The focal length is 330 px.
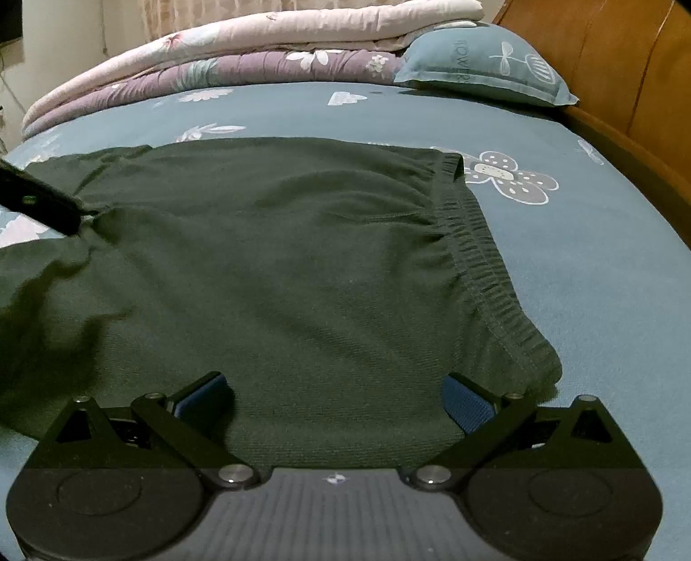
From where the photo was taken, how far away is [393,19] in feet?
2.20

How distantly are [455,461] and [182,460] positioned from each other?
6.0 cm

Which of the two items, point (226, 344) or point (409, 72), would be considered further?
point (409, 72)

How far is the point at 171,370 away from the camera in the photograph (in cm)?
14.4

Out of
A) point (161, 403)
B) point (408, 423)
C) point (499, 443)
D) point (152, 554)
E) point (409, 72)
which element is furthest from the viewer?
point (409, 72)

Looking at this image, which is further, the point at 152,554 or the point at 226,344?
the point at 226,344

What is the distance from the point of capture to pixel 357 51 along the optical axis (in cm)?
74.4

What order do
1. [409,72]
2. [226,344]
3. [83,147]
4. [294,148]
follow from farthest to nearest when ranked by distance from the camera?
[409,72] > [83,147] > [294,148] > [226,344]

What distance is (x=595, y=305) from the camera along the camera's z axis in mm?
185

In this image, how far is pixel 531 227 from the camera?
0.25 metres

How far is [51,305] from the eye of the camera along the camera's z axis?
17.1cm

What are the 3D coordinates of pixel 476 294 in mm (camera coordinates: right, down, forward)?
(71, 7, 173)

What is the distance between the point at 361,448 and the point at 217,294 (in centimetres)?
11.7

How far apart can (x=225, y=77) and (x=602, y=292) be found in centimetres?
98.1

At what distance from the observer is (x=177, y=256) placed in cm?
20.7

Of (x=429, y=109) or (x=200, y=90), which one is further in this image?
(x=200, y=90)

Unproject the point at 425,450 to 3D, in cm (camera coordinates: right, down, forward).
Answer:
(3.1, 6.5, 11.4)

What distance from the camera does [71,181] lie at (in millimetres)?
347

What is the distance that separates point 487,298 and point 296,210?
0.482 ft

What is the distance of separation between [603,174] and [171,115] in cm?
80.4

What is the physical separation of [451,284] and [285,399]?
109 mm

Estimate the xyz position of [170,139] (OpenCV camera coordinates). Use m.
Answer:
(-0.268, -0.223, 0.434)

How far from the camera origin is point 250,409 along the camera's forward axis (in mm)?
131
